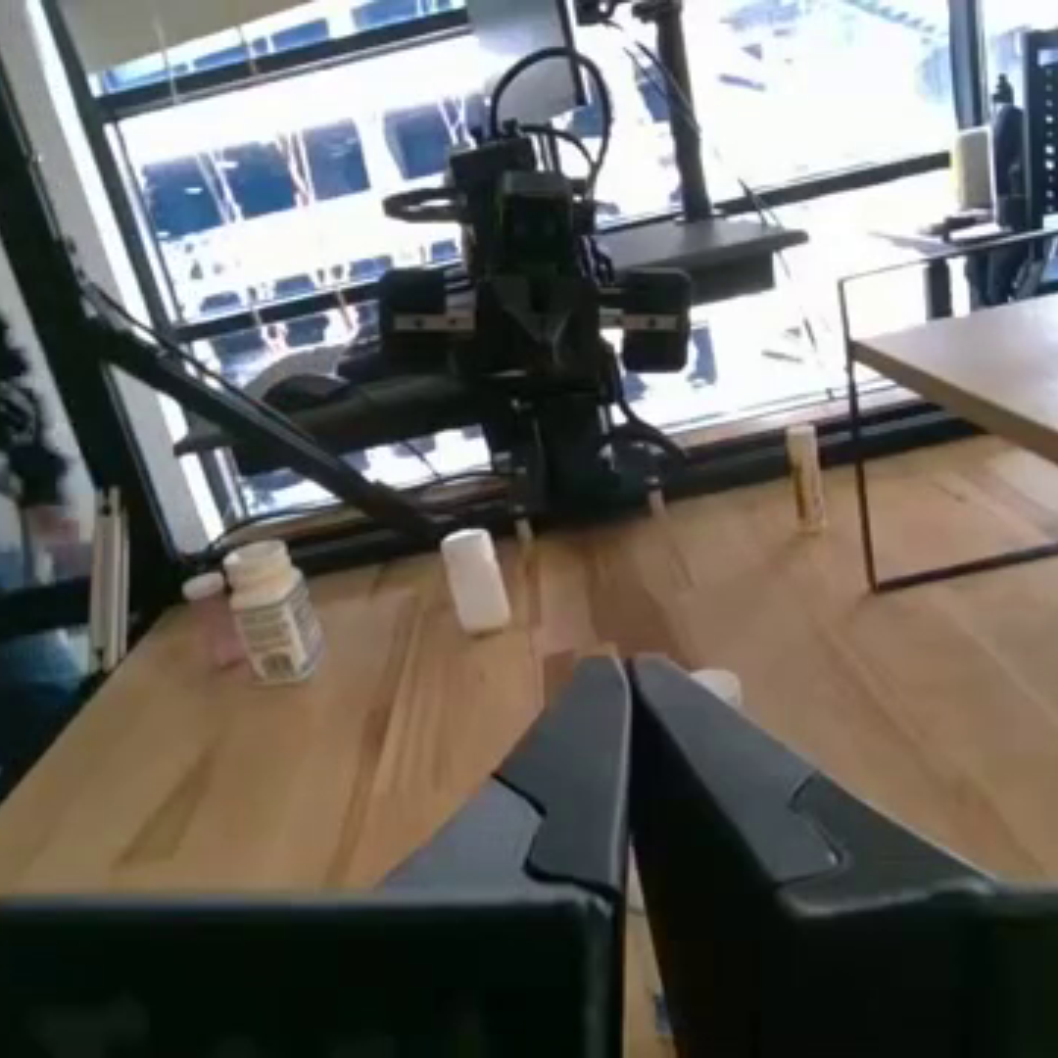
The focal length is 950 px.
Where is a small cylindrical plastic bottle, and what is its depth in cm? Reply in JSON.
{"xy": [274, 615], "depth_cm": 58.2}
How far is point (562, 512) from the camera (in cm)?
75.3
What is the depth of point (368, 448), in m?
1.086
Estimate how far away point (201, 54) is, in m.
3.029
